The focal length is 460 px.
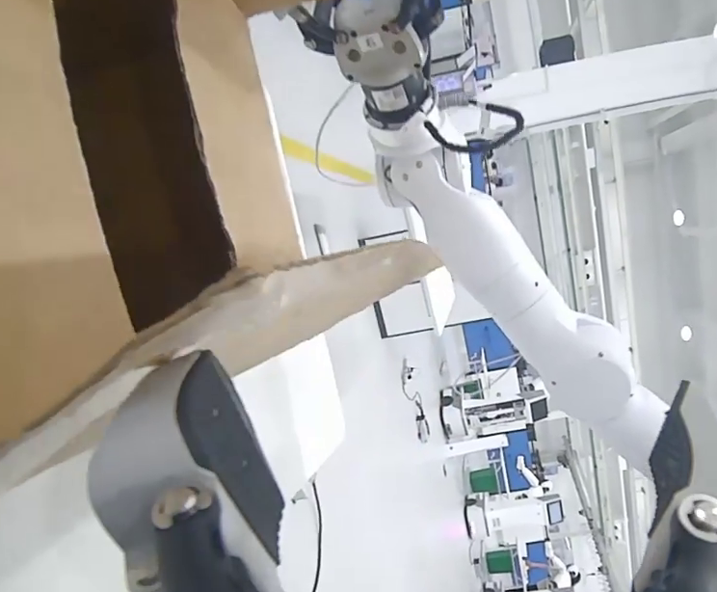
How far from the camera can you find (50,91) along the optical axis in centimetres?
20.0

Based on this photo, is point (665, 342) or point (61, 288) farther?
point (665, 342)

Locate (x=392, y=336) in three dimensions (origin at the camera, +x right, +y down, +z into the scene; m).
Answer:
(0.252, 0.290, 3.396)

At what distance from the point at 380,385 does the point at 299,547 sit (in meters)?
1.460

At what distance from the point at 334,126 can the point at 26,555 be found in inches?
127.17

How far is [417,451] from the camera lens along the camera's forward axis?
355.9 cm

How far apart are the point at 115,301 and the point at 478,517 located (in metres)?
5.361

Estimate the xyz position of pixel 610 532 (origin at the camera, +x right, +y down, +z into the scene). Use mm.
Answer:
(3001, 2844, 4779)

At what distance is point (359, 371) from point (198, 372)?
2.736 m

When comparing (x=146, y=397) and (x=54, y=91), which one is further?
(x=54, y=91)

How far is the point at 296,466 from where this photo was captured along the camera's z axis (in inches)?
25.45

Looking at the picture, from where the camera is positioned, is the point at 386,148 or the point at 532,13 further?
the point at 532,13

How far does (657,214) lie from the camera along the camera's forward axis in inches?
216.91

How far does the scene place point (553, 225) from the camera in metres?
6.509

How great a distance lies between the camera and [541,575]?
14.765 ft

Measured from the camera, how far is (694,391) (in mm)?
94

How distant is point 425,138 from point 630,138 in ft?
20.859

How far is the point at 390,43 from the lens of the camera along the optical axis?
38.7cm

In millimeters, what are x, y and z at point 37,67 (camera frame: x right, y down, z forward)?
(-116, -82, 196)

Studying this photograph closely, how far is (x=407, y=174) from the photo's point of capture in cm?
47.3

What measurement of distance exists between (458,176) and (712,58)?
5312 millimetres

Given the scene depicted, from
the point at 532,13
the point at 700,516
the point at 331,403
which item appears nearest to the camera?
the point at 700,516

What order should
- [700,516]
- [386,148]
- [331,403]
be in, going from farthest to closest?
[331,403]
[386,148]
[700,516]
